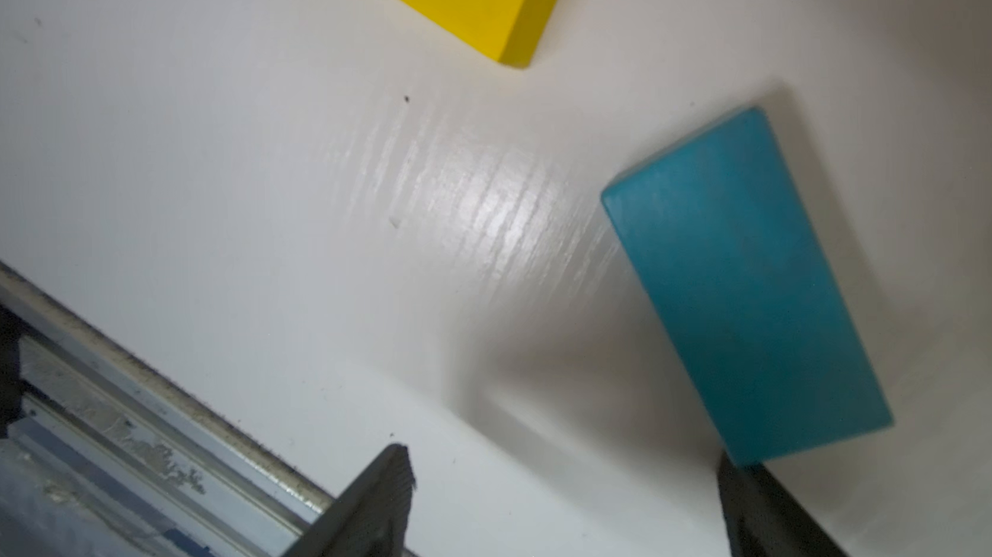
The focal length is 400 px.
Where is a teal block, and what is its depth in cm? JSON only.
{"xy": [745, 290], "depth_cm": 7.6}
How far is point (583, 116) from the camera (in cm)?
8.0
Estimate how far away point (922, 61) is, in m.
0.07
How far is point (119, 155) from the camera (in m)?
0.11
